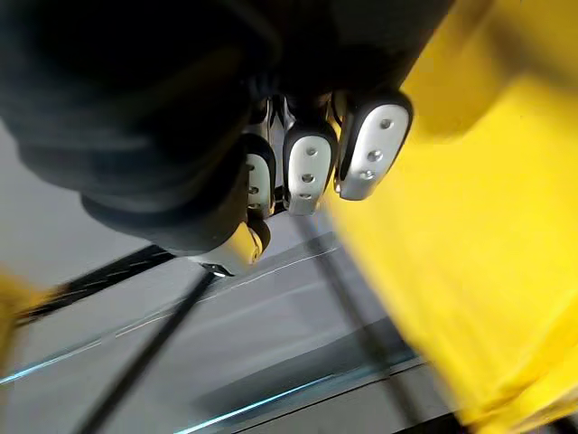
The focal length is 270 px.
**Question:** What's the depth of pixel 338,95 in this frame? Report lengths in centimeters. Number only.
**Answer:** 7.8

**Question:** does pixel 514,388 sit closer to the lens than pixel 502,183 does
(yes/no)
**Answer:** no

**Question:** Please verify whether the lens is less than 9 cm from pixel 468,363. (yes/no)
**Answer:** no

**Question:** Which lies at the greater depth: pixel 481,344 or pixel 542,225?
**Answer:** pixel 481,344

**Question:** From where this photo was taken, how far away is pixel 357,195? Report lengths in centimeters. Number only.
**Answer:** 11.9

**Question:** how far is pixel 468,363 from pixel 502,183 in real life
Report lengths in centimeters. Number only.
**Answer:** 14.9

